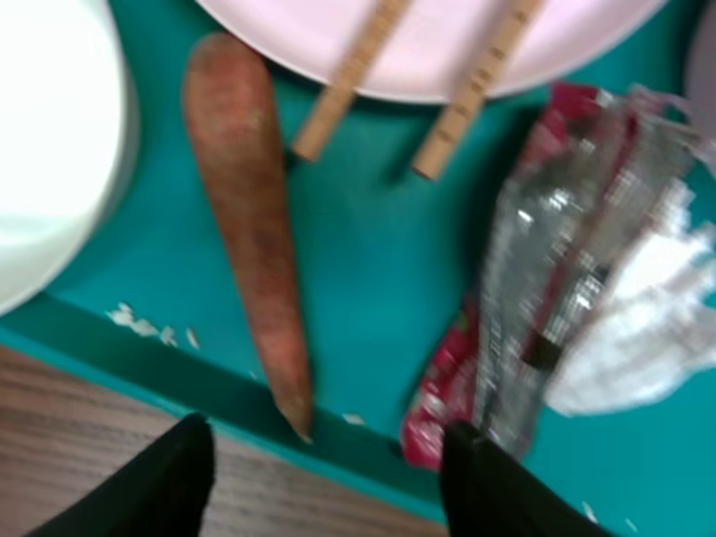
Q1. Pixel (321, 279) is how far from the camera? In cm, please. Answer in JSON.
A1. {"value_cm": 17.0}

Q2. Work out how far pixel (691, 236) is from the camera's viewpoint. In cm, please. Answer in JSON.
A2. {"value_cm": 15.2}

Q3. Tell me the distance from the viewpoint to pixel (425, 215). In cm, please. Answer in JSON.
A3. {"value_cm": 17.0}

Q4. Pick the nearer of pixel (519, 176) and pixel (434, 364). Answer in JSON.
A4. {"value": "pixel (519, 176)"}

